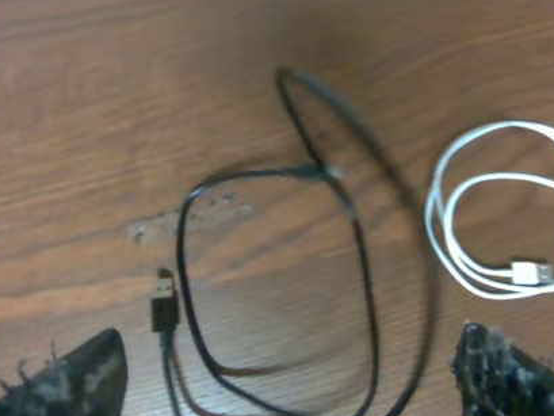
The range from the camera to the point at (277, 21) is 31 centimeters.
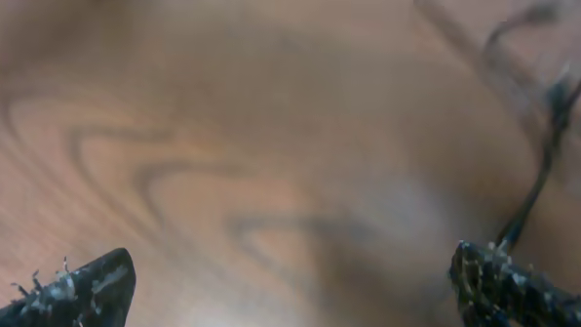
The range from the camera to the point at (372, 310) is 21 centimeters.
